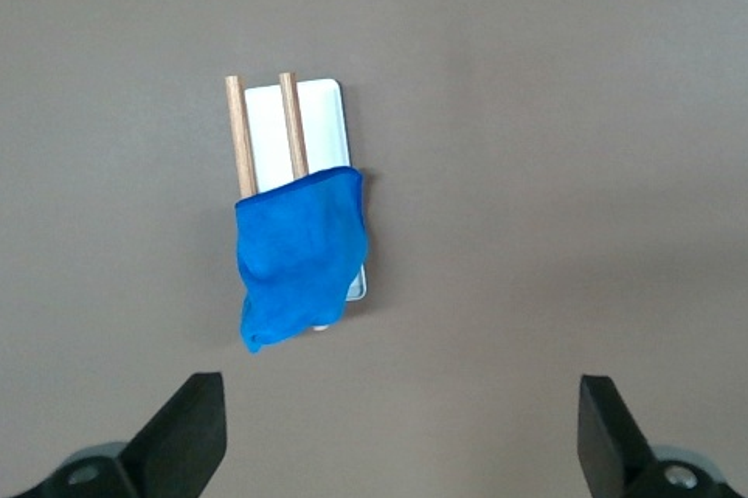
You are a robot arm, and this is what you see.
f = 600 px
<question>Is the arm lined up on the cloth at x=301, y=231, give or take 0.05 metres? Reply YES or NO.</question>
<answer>NO</answer>
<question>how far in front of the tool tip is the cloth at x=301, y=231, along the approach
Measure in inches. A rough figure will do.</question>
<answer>16</answer>
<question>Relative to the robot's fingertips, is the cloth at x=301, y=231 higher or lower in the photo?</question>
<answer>higher</answer>
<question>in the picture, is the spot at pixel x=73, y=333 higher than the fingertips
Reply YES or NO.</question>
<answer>YES</answer>
